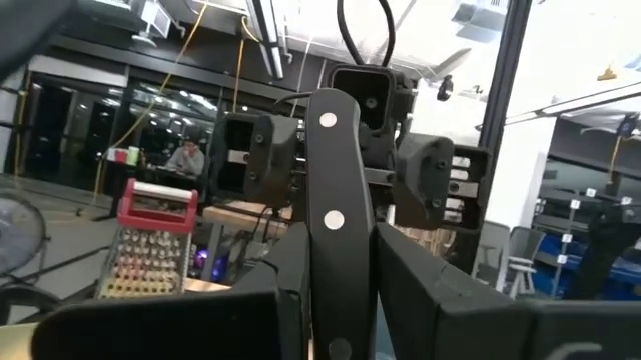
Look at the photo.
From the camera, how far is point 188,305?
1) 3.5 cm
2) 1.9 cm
1
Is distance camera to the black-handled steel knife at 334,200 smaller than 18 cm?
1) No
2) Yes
2
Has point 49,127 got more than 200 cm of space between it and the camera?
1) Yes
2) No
1
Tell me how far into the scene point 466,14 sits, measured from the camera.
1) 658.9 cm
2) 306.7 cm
2
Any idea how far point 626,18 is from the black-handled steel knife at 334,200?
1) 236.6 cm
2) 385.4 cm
2
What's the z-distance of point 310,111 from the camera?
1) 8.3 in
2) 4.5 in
2
